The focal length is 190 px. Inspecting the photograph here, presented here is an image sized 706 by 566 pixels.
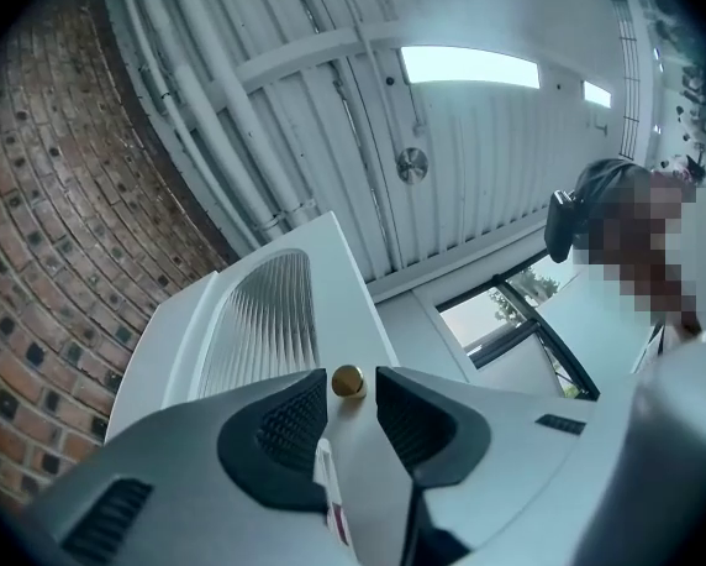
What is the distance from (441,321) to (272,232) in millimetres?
1435

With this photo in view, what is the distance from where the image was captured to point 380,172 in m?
1.253

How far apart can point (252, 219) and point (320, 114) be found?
0.796m

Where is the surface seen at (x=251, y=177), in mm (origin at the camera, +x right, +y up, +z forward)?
(-559, 583, 865)

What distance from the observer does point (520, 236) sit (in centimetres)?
166.3

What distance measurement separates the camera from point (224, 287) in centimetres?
28.2

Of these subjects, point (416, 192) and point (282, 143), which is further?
point (416, 192)

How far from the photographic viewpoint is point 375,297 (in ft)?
5.788

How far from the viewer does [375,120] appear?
0.996 m

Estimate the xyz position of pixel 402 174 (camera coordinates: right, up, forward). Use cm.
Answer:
(27.3, 58.5, 91.0)

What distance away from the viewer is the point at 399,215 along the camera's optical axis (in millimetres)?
1517

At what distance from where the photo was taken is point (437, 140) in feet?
3.748

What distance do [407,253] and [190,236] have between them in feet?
5.613

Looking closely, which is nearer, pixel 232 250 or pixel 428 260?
pixel 232 250

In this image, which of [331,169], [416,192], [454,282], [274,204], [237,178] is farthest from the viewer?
[454,282]

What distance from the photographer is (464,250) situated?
1.758 meters

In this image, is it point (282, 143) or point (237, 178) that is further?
point (282, 143)

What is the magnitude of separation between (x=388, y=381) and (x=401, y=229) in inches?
65.57

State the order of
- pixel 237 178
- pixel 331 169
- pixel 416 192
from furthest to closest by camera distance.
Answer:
pixel 416 192
pixel 331 169
pixel 237 178

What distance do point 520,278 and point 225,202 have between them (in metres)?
2.754

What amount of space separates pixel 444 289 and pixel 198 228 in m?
2.010

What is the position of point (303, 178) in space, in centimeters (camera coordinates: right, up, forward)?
(-34.5, 72.7, 116.8)

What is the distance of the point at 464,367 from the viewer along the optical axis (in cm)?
117.7
